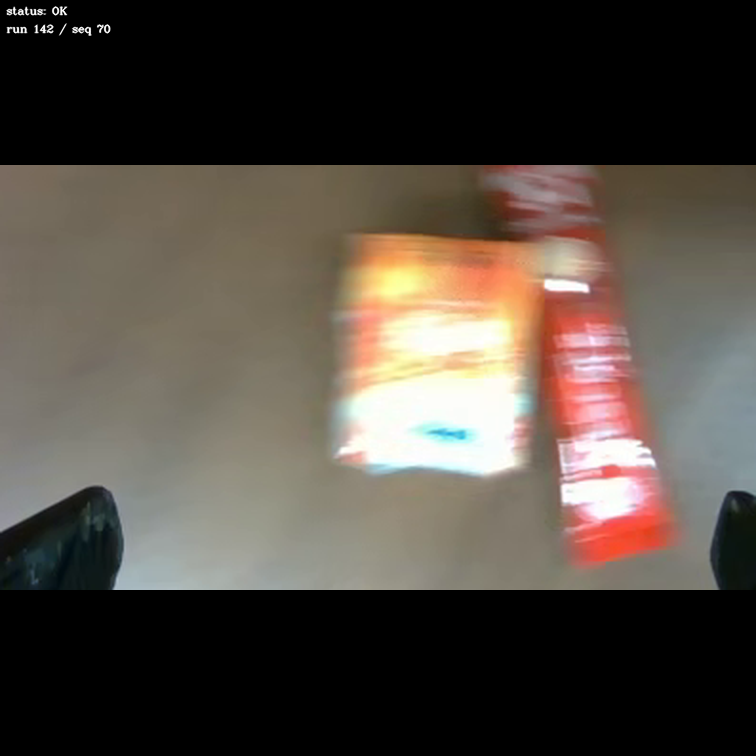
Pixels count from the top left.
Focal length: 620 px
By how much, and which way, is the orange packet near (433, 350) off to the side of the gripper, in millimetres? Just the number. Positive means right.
4
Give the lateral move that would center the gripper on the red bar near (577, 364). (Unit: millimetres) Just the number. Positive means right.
55
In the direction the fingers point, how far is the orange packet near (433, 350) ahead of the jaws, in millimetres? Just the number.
94
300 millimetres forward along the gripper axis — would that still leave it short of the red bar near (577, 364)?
Nope
